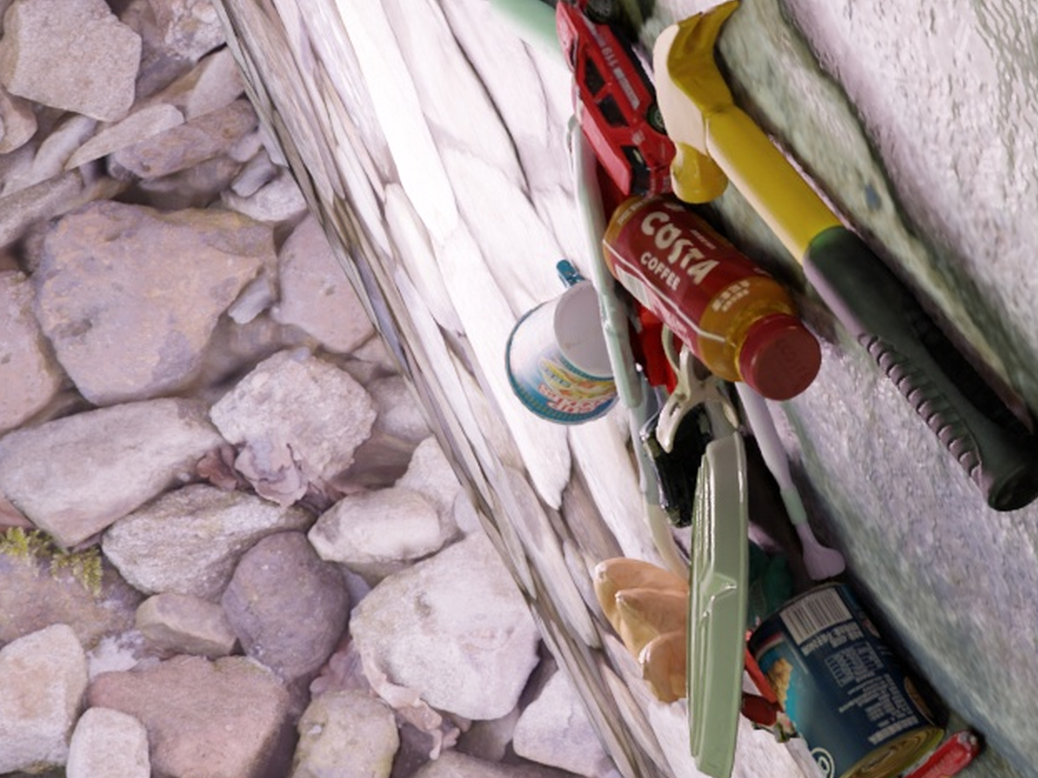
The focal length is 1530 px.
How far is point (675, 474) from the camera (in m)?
1.071
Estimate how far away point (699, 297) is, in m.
0.788
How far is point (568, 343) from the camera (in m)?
1.065
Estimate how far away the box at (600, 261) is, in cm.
95.9
